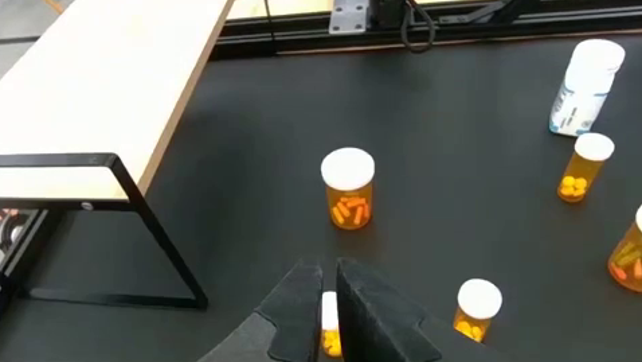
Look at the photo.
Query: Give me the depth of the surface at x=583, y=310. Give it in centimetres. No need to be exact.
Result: Approximately 35 cm.
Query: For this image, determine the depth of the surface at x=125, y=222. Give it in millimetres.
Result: Approximately 451 mm.
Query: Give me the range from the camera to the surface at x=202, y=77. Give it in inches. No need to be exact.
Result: Approximately 25 in.
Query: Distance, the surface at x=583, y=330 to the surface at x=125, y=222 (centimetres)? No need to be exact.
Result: Approximately 43 cm.
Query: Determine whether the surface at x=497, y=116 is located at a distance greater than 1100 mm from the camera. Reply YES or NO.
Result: NO.
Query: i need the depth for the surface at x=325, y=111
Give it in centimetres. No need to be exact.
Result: Approximately 54 cm.
